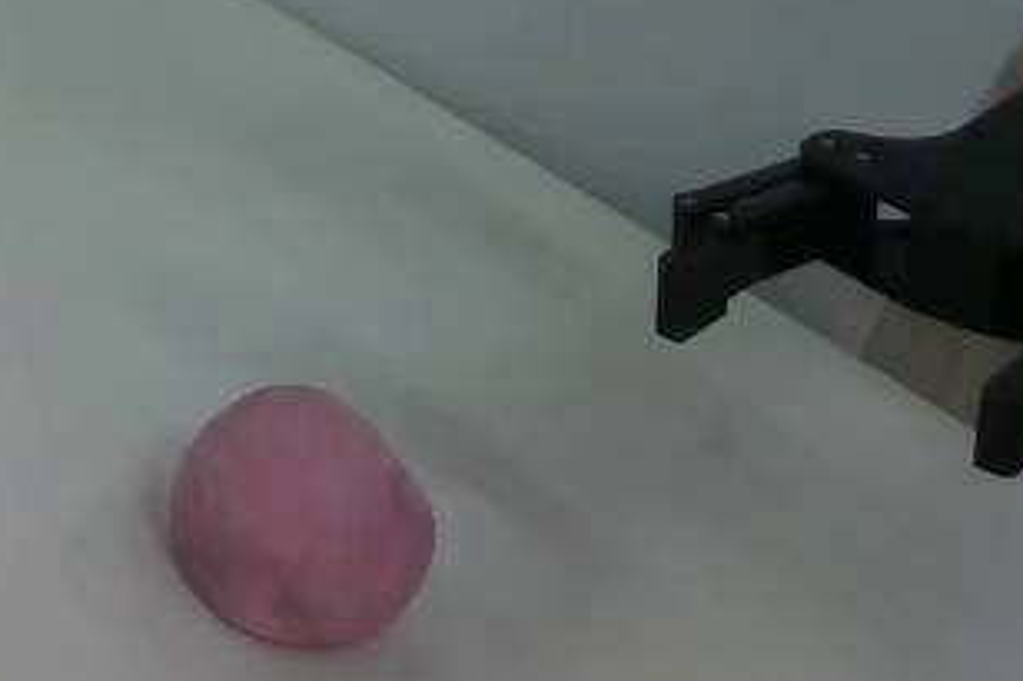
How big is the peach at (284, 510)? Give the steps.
Real span ≈ 6.1 cm
Opposite edges: (217, 419), (376, 636)
Apparent span = √((376 − 217)² + (636 − 419)²) = 269 px
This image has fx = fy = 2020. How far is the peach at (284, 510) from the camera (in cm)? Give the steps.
Distance from the camera = focal length × real span / apparent span = 2020 × 6.1 / 269 = 45.8 cm
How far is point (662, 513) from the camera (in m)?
0.619
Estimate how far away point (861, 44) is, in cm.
82.7
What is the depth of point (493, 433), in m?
0.617
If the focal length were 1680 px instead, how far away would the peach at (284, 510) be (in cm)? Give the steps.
Distance from the camera = focal length × real span / apparent span = 1680 × 6.1 / 269 = 38.1 cm
